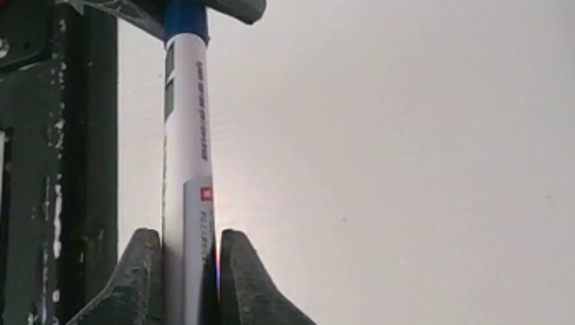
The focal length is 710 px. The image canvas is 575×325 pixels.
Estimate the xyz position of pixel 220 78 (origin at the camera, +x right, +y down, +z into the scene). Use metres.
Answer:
(-0.041, -0.050, 0.423)

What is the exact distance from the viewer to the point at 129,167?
42.5 cm

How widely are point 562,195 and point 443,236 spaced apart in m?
0.056

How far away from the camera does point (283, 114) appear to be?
40.2 centimetres

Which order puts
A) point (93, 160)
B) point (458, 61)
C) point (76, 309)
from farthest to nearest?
point (93, 160)
point (76, 309)
point (458, 61)

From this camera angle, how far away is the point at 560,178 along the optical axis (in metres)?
0.342

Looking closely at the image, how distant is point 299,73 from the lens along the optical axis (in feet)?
1.333

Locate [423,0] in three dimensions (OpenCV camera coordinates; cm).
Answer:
(7.2, -8.7, 39.5)

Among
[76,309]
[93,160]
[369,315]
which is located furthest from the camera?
[93,160]

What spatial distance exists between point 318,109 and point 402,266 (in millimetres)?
98

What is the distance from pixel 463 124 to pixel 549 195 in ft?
0.174

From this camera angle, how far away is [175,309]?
0.384 ft

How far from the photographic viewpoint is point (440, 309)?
1.118 feet

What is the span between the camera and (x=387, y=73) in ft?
1.275

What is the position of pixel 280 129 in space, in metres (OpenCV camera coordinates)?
(-0.005, -0.018, 0.399)

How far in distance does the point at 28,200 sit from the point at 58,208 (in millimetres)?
25

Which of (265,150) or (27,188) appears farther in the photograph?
(27,188)

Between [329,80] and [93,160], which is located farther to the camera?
[93,160]

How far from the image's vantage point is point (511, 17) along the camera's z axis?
0.375m

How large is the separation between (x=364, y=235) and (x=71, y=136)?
0.672ft

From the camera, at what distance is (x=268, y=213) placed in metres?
0.385

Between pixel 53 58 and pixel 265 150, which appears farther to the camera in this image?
pixel 53 58
